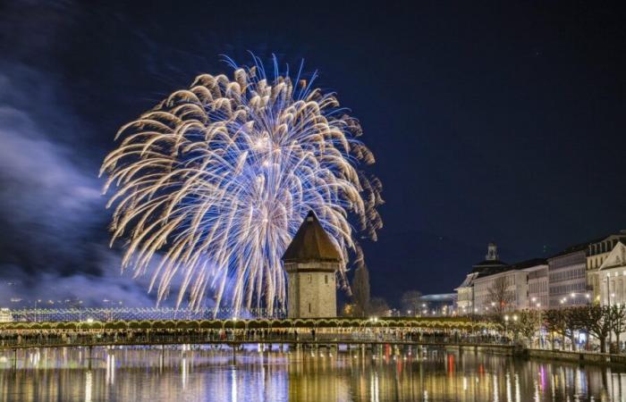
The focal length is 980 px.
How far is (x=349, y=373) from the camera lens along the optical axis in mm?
60656

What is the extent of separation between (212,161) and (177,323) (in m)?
20.2

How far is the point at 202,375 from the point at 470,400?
21.3m

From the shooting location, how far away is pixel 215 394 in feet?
159

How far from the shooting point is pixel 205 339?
7844 centimetres

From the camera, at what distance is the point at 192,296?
2518 inches

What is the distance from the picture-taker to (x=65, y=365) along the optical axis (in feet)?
240

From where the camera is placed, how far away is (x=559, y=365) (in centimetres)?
6581

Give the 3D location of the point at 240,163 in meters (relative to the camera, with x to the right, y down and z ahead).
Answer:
(-4.72, -2.40, 63.53)

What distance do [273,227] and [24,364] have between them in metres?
22.2

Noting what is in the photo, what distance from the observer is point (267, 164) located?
67812 millimetres

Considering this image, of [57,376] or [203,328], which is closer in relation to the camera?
[57,376]

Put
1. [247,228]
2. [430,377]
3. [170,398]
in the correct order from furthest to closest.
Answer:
[247,228], [430,377], [170,398]

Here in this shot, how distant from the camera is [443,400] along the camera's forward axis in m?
44.2

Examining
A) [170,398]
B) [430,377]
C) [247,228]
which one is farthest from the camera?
[247,228]

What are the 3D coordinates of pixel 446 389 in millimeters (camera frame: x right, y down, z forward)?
(6711, 9495, 49281)

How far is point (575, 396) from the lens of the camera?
45719 mm

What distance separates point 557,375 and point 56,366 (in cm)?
3625

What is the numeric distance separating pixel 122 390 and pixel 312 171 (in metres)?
23.7

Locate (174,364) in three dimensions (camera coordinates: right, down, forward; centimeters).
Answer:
(-1034, 1222, 7350)

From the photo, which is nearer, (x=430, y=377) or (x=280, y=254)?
(x=430, y=377)

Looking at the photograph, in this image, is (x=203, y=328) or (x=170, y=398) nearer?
(x=170, y=398)

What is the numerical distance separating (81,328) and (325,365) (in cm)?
2183
